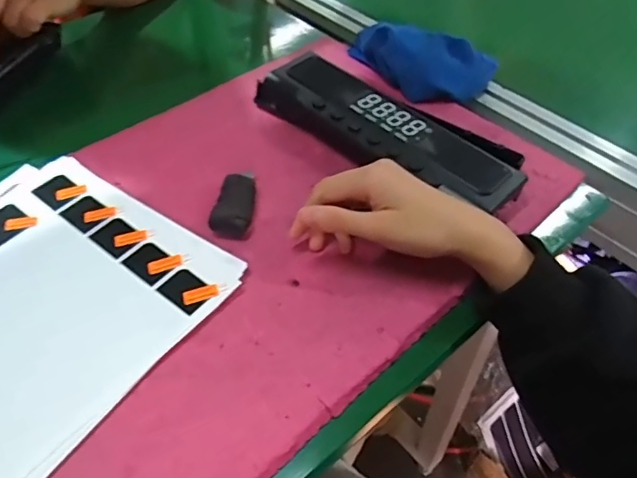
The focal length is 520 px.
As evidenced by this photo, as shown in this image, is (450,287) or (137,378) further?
(450,287)

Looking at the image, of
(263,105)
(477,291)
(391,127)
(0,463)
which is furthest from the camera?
(263,105)

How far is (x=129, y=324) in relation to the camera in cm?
34.6

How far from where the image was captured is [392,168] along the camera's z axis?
353mm

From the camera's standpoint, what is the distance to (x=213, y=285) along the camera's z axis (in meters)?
0.360

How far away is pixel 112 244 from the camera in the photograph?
1.271 ft

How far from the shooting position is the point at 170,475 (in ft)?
0.945

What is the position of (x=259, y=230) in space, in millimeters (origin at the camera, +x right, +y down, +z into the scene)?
(-45, -7, 402)

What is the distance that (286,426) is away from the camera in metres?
0.305

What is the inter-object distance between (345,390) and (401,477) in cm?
78.1

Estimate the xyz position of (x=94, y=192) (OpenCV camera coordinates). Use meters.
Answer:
(-0.179, -0.037, 0.423)

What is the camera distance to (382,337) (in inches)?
13.31

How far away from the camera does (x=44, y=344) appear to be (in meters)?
0.342

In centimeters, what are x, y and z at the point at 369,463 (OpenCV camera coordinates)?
(9.9, 43.3, 100.3)

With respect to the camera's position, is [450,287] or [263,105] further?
[263,105]

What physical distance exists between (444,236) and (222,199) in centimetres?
17.3

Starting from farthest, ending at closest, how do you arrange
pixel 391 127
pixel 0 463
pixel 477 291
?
pixel 391 127 → pixel 477 291 → pixel 0 463

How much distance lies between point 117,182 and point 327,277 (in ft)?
0.660

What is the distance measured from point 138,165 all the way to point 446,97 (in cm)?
29.0

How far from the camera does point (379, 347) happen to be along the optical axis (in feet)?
1.094

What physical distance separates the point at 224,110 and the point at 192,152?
56 millimetres

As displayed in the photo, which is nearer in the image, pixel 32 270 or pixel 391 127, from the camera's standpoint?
pixel 32 270

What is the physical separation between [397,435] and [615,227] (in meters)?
0.688
